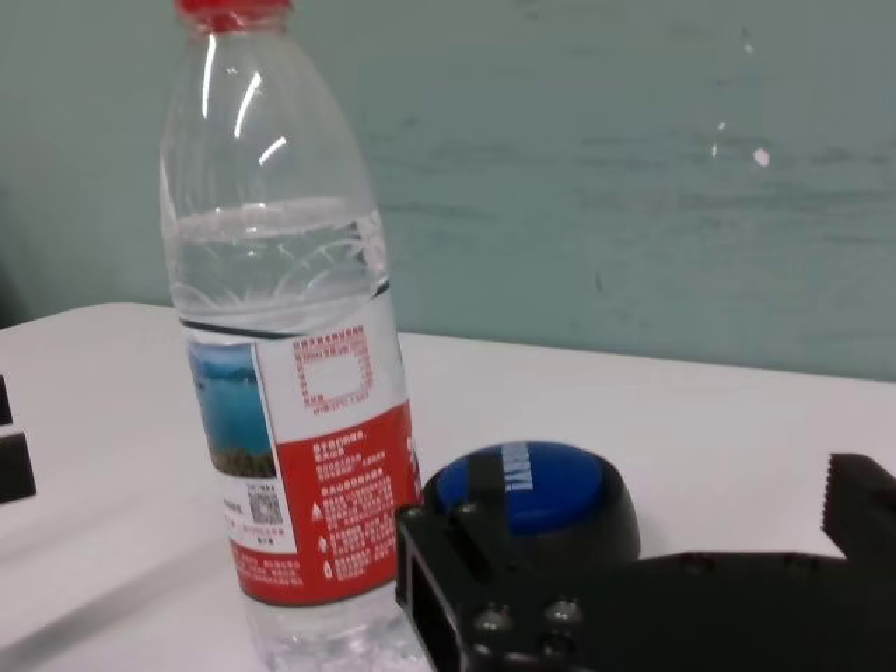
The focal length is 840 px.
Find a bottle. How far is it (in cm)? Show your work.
Location: (272, 231)
Endpoints: (188, 351), (392, 320)
Apparent size = √((392 − 188)² + (351 − 320)²) = 206 px
True size ≈ 5.9 cm
Distance = focal length × true size / apparent size = 840 × 5.9 / 206 = 24.1 cm
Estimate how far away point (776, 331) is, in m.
0.49
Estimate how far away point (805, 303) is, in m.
0.48
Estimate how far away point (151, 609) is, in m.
0.34
